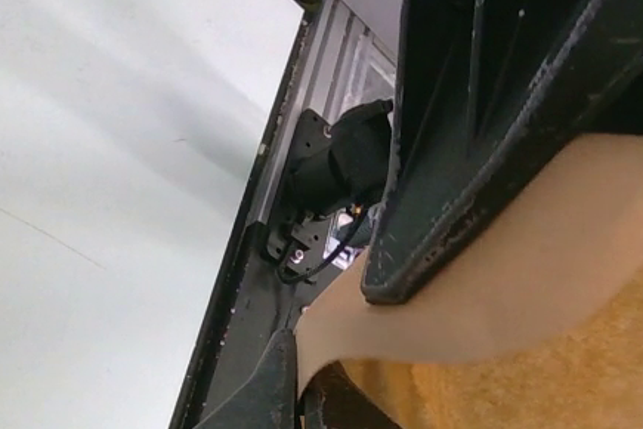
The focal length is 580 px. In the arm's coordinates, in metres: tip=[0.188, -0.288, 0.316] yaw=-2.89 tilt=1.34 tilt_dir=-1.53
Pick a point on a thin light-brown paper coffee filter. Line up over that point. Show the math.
Thin light-brown paper coffee filter: at (565, 327)
Spot straight below the gripper: (302, 342)
Offset right in the picture ≈ 0.010 m
Offset up in the picture ≈ -0.009 m, after correcting for the viewing angle (in raw pixels, the point is above the landing spot)
Picture right, in the arm's axes = (cos(yaw), sin(yaw)) = (cos(-2.89), sin(-2.89)) = (-0.969, -0.249)
Picture up, in the arm's axes = (-sin(yaw), cos(yaw)) = (0.249, -0.969)
Move = offset right × picture right + offset up × picture up = 0.010 × (-0.969, -0.249) + (-0.009) × (0.249, -0.969) = (-0.012, 0.006) m
Target = tip + move = (0.188, -0.288) + (-0.012, 0.006) = (0.176, -0.282) m
Distance to move = √((-0.012)² + 0.006²) = 0.013 m
Lined up already (within 0.02 m)? 0.013 < 0.02, so yes
